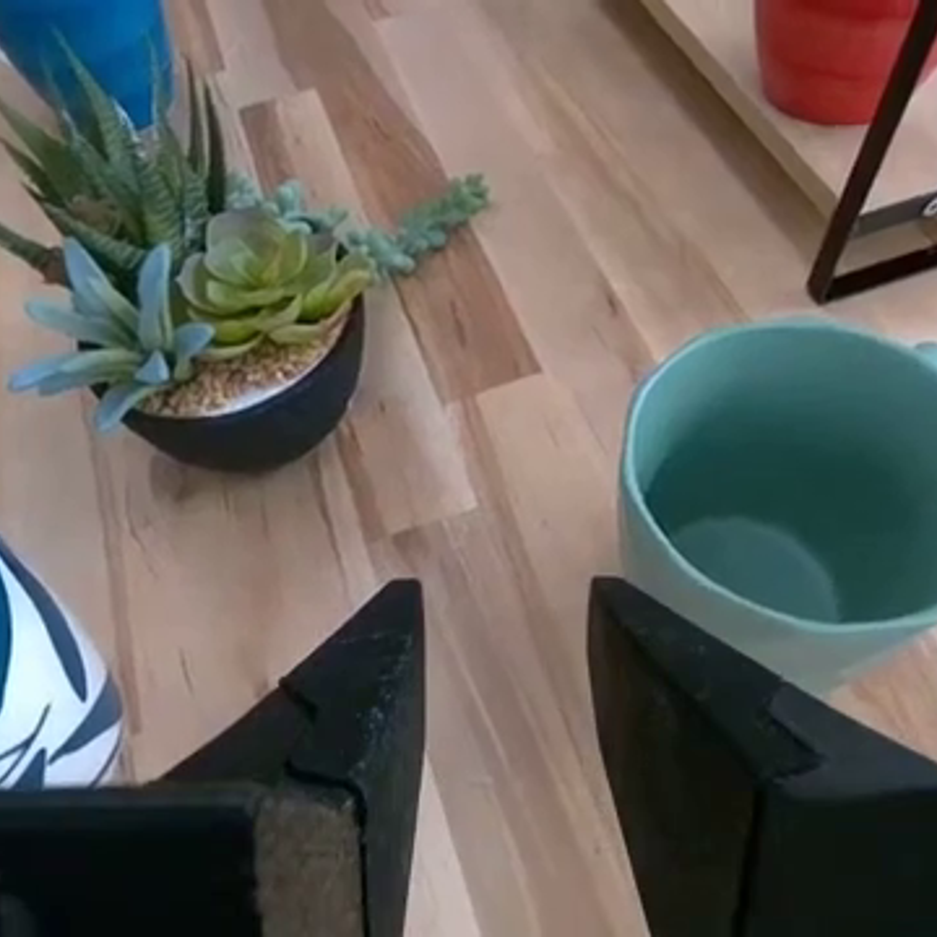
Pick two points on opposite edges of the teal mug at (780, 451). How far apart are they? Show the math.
Real span: about 8.7 cm
Endpoints: (706, 333), (901, 644)
Apparent span = sqrt((901 - 706)^2 + (644 - 333)^2) = 367 px
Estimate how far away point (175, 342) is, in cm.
25.8
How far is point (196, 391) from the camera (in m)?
0.27
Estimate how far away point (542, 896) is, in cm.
24.1
